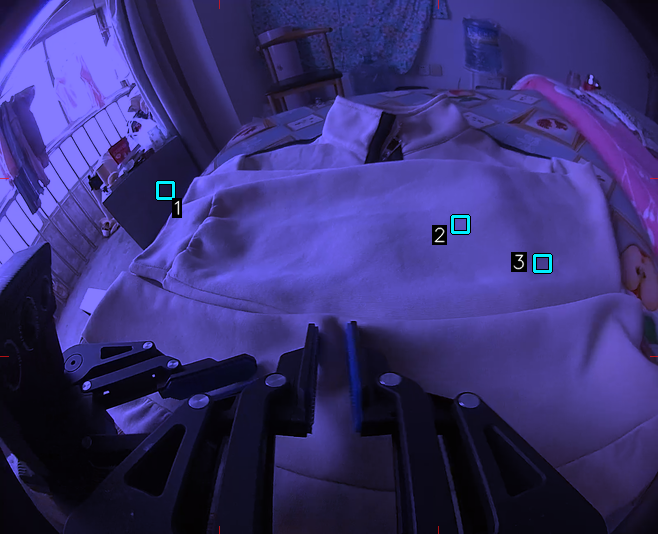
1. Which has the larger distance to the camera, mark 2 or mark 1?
Mark 1.
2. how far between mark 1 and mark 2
Around 1.471 meters.
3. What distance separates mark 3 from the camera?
Around 0.123 meters.
